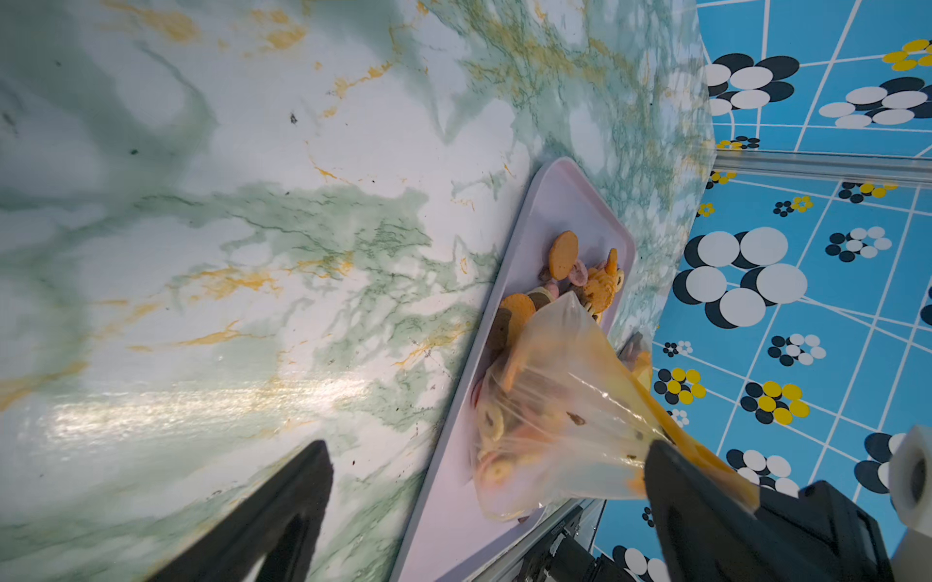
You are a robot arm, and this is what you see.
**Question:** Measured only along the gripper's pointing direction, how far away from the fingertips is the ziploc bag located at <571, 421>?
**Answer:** approximately 0.080m

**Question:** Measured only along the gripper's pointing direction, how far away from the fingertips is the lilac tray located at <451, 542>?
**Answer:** approximately 0.110m

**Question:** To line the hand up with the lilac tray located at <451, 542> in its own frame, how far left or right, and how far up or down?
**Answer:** 0.029m to the left and 0.273m down

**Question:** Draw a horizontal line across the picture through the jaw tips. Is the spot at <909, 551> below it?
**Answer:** yes

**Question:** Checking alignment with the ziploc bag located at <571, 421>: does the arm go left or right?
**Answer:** right

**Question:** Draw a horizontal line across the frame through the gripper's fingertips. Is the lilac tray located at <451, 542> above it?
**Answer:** no

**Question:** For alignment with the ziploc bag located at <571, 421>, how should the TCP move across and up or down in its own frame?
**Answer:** 0.056m to the right and 0.081m down

